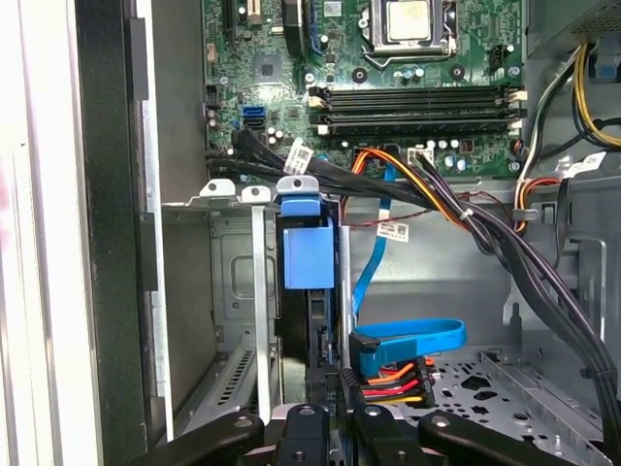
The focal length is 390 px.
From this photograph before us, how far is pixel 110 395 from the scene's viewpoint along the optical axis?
153 mm

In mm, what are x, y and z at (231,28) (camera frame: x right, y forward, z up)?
(-60, 297, 163)

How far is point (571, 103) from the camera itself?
278 millimetres

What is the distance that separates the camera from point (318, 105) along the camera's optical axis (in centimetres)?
28.3

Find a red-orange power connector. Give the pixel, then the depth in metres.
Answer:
[393,382], 0.173 metres

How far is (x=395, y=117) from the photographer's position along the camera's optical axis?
28.9 cm

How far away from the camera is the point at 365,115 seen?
0.292m

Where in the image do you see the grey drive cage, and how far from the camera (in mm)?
(234,282), 320 mm

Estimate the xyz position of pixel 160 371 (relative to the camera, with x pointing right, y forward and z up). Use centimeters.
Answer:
(-6.2, 15.9, -5.5)

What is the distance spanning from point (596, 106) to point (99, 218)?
361 mm

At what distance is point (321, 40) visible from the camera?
28.7 cm

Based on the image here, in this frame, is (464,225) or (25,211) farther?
(25,211)

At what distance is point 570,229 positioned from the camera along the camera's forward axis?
0.797ft

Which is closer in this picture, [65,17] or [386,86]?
[386,86]

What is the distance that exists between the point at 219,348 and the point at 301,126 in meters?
0.191

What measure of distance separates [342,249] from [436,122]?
0.529 ft

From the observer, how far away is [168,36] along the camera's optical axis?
22.7cm

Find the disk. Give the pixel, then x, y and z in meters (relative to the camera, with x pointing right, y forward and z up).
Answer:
[303,256], at (-0.002, 0.165, -0.008)

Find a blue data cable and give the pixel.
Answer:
[419, 343]

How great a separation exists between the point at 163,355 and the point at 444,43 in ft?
0.951

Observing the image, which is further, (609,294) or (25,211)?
(25,211)
